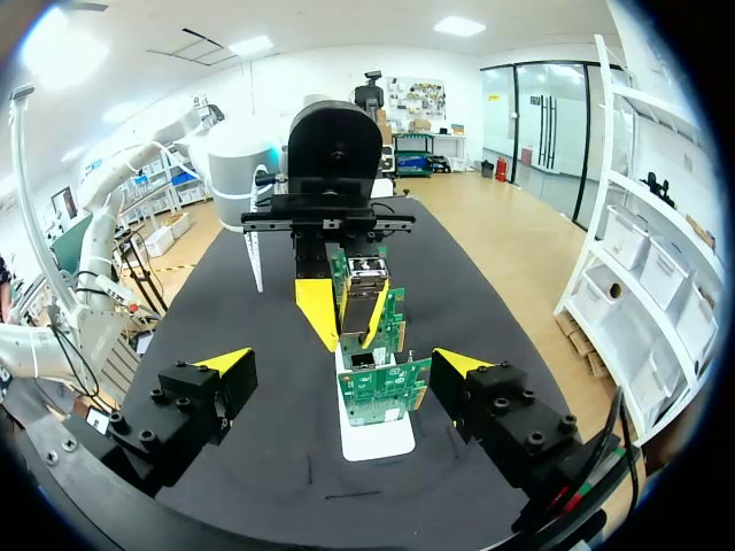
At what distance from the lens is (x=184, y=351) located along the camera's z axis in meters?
0.334

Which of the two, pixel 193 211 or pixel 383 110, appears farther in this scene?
pixel 193 211

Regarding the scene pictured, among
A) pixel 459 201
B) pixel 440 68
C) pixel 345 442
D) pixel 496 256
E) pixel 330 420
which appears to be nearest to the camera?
pixel 345 442

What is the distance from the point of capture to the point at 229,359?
8.4cm

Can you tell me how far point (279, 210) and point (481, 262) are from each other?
1884 mm

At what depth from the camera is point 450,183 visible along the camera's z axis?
3428 mm

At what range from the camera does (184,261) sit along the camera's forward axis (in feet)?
7.248

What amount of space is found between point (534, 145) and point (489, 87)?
158.5 cm

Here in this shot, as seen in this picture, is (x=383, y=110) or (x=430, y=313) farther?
(x=383, y=110)

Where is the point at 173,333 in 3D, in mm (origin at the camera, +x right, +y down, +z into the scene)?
(-349, 128, 369)

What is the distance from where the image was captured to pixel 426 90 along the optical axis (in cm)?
344.0

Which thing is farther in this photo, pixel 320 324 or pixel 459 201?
pixel 459 201

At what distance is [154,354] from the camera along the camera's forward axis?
323 mm

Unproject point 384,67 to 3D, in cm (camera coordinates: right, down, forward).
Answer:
(55.9, -354.9, 316.8)

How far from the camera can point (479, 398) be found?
63 mm

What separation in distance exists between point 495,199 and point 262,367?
3440 millimetres

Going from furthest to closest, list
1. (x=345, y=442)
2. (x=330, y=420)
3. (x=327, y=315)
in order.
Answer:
(x=330, y=420) → (x=345, y=442) → (x=327, y=315)

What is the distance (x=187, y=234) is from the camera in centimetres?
279.0

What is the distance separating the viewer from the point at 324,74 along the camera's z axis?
3179 mm

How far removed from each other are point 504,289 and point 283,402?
64.08 inches

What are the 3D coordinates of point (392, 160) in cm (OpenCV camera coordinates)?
(61.6, -167.6, 347.6)

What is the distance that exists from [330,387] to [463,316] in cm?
23.5

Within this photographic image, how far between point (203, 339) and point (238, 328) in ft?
0.234
